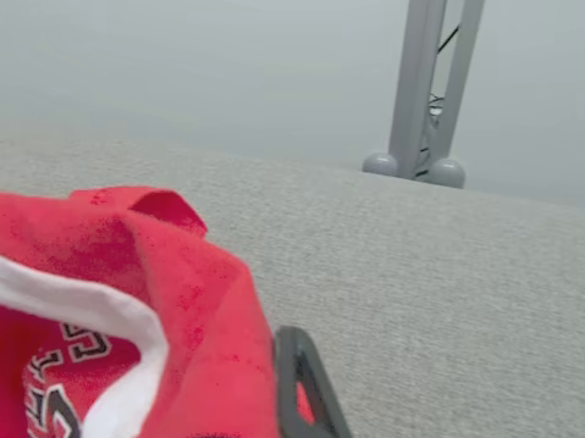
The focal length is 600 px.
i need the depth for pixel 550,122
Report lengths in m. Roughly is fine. 0.63 meters.
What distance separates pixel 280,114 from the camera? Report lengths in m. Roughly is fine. 0.69 meters.
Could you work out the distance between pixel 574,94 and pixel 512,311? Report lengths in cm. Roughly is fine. 41 centimeters.
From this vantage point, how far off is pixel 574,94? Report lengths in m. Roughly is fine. 0.61 meters.
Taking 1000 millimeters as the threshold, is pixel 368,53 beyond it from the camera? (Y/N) N.
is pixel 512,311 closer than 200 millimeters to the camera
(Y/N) N.
